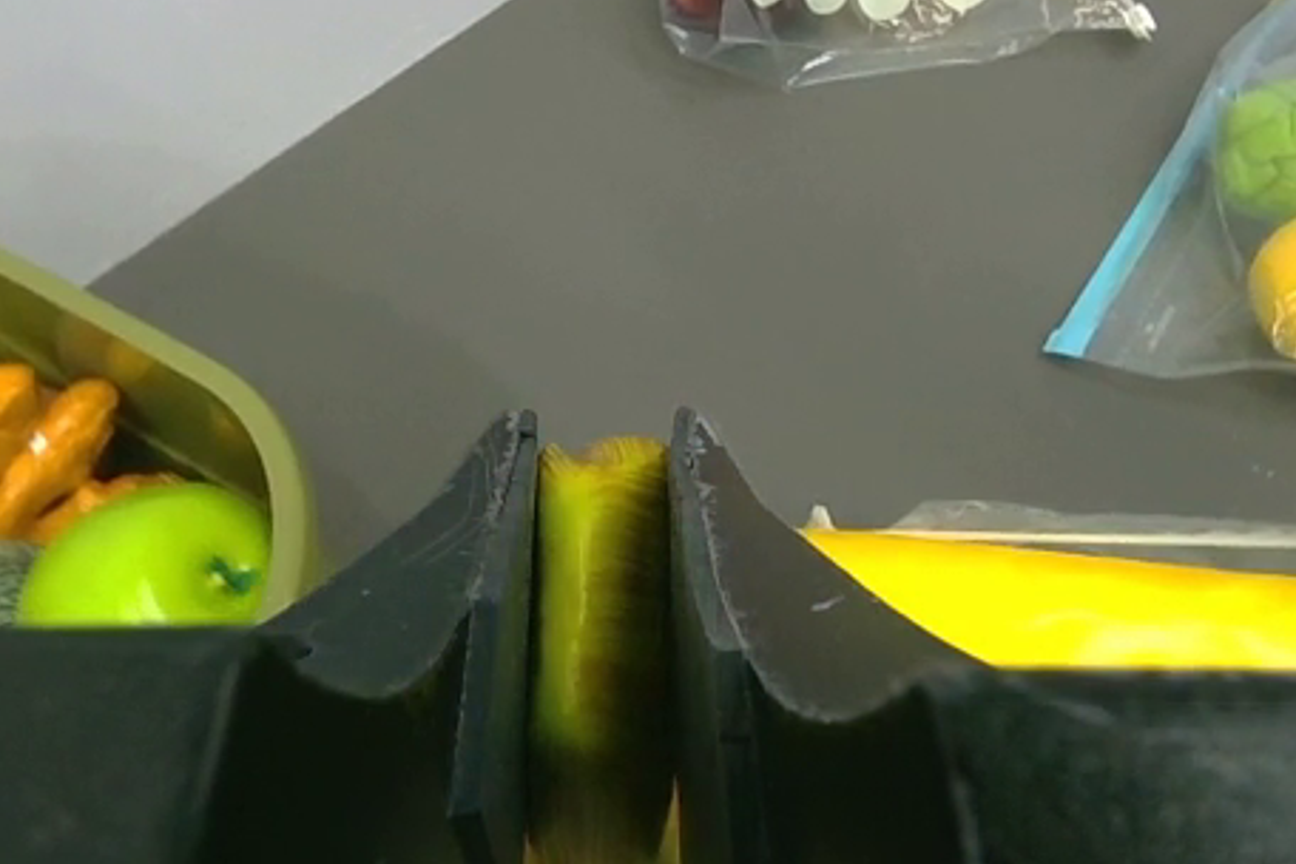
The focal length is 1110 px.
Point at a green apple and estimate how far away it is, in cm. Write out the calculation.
Location: (166, 552)
Edge pixels: (44, 554), (268, 554)
Size in pixels = 268 - 44 = 224 px
Actual size: about 6.1 cm
Distance = focal length * actual size / size in pixels = 1110 * 6.1 / 224 = 30.2 cm
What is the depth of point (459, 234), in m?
0.56
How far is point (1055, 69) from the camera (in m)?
0.57
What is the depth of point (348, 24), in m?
0.60
